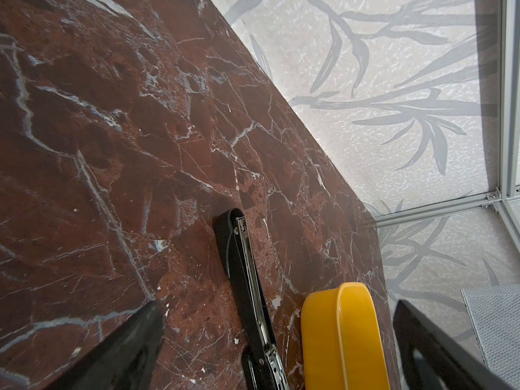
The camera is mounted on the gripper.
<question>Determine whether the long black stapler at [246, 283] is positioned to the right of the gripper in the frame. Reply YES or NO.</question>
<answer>NO</answer>
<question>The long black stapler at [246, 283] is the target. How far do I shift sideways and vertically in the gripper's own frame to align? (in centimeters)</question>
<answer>left: 2.9, down: 10.7</answer>
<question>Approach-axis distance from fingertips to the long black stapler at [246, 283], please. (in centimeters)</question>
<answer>10.8</answer>
